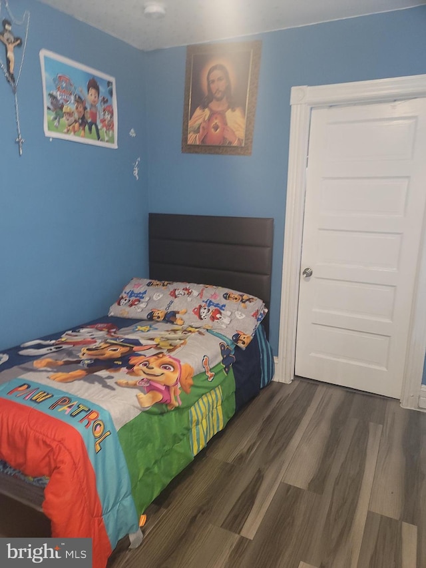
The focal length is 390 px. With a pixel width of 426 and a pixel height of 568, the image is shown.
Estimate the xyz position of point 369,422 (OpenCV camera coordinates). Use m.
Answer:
(0.99, 0.88, 2.47)

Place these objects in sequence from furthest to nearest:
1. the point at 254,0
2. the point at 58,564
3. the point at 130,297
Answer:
1. the point at 130,297
2. the point at 254,0
3. the point at 58,564

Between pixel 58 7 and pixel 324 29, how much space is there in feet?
5.30

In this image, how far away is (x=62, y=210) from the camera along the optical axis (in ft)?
8.19

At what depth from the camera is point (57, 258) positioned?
2498mm

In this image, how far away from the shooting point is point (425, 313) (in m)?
2.49

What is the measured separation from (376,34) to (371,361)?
2.10 metres

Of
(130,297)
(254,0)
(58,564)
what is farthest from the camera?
(130,297)

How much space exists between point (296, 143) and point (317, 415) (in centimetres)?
181

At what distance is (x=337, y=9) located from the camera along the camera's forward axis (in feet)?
7.47

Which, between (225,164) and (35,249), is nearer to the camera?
(35,249)

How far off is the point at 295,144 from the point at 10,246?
1906mm

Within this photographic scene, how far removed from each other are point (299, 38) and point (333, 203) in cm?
108

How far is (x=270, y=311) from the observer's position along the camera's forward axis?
295cm

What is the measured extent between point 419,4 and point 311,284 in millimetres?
1767

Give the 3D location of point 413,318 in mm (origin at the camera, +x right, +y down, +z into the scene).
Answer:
(1299, 224, 2527)

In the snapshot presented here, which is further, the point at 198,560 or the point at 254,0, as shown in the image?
the point at 254,0

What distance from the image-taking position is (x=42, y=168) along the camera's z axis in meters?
2.34

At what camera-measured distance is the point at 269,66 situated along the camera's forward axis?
104 inches

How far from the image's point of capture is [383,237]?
2.57m

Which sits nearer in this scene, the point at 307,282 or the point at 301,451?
the point at 301,451

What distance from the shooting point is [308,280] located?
2855 millimetres

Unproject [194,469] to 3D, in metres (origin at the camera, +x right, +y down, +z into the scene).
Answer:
(-0.10, 0.97, 2.04)
